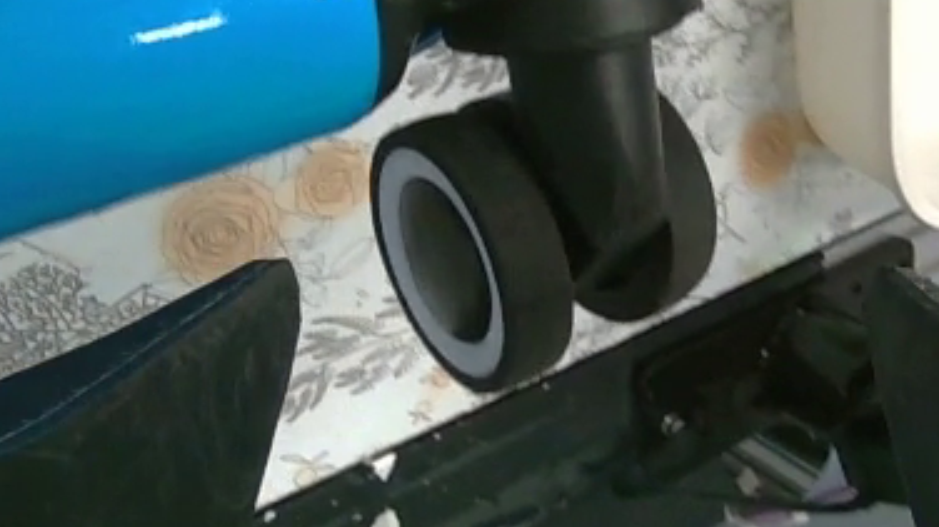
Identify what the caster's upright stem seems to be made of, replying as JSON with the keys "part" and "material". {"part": "caster stem", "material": "plastic"}
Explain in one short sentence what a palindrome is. A palindrome is a word or phrase that reads the same forwards and backwards.
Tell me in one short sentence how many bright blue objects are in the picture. There is one bright blue object.
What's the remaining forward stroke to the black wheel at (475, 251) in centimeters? Roughly 2.0 centimetres.
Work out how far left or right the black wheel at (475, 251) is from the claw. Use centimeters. Left by 2.0 centimetres.
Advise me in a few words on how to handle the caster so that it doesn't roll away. Grip its stem firmly from above.
